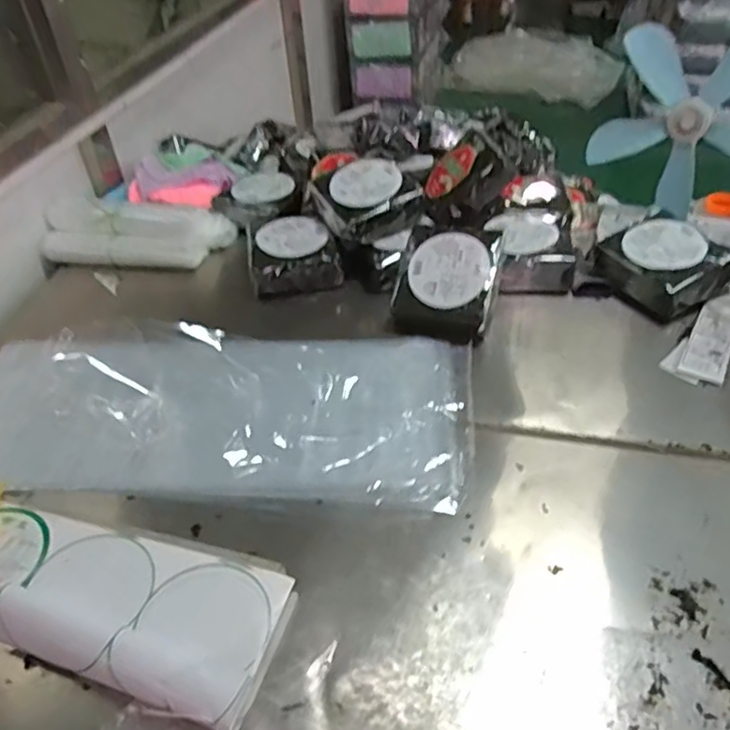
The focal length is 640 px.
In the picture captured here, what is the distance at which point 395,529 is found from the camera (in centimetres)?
89.1

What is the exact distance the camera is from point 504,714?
2.318 ft

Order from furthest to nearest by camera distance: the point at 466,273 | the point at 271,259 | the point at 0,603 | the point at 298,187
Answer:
the point at 298,187 → the point at 271,259 → the point at 466,273 → the point at 0,603

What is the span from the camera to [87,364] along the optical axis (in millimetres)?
1107

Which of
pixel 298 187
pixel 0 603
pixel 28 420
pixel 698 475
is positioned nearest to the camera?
pixel 0 603

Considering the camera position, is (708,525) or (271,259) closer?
(708,525)

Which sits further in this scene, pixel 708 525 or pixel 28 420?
pixel 28 420

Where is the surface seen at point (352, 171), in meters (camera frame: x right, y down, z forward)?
(-0.026, -0.410, 1.378)

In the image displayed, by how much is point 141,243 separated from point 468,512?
3.131 feet

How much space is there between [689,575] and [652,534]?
67 millimetres

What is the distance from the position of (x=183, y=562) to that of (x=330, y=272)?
0.700 metres

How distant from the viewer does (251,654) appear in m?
0.734

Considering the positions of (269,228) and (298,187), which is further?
(298,187)

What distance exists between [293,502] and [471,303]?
1.629ft

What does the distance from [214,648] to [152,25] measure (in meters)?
1.932

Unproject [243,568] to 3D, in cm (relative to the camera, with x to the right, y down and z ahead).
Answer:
(-15.9, 26.5, 82.4)

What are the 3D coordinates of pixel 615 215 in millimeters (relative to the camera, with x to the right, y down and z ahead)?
(564, -337, 1445)

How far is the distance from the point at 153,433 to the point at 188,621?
1.120ft

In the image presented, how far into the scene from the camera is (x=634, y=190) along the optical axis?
257.5cm

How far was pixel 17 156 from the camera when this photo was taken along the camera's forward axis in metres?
1.392

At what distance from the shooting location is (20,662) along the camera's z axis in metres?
0.778

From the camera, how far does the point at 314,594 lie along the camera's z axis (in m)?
0.826

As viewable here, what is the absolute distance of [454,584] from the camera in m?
0.820
